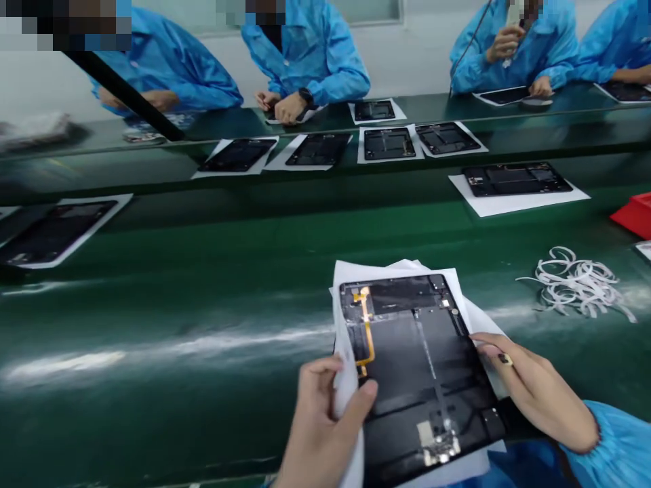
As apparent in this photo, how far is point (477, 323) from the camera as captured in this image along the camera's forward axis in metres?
0.256

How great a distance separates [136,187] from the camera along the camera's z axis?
0.764 m

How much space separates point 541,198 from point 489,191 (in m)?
0.117

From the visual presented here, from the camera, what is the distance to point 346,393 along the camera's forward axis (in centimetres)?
21.3

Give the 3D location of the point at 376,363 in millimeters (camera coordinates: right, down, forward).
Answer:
(54, 176, 231)

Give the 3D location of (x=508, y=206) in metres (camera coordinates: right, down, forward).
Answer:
(0.389, -0.112, 0.360)

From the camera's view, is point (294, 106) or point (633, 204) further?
point (294, 106)

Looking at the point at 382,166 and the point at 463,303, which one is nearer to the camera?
the point at 463,303

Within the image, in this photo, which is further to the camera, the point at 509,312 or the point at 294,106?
the point at 294,106

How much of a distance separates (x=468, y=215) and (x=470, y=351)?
13.04 inches

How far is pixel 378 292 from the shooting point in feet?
0.918

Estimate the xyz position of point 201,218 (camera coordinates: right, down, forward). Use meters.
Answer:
(-0.260, -0.078, 0.612)

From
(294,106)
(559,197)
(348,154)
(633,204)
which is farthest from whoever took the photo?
(294,106)

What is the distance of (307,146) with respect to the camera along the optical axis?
75.4 centimetres

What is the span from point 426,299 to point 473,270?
0.135 metres

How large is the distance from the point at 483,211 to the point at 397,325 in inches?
14.08

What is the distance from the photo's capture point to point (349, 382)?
215mm

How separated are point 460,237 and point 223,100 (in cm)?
127.9

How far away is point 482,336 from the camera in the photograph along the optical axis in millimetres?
207

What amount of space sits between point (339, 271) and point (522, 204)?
1.434 ft

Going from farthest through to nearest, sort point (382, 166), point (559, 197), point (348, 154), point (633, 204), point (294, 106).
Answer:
point (294, 106) → point (348, 154) → point (382, 166) → point (559, 197) → point (633, 204)

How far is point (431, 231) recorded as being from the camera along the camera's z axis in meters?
0.392

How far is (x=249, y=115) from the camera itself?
119.3cm
